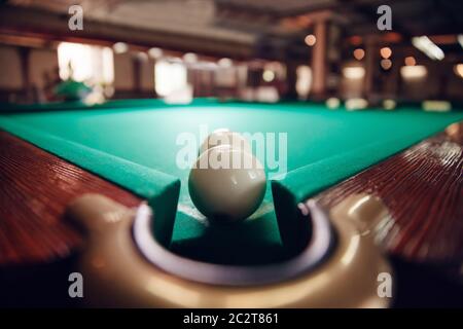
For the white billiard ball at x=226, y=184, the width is 6.8 centimeters.
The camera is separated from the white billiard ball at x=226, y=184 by 36.7 centimeters.
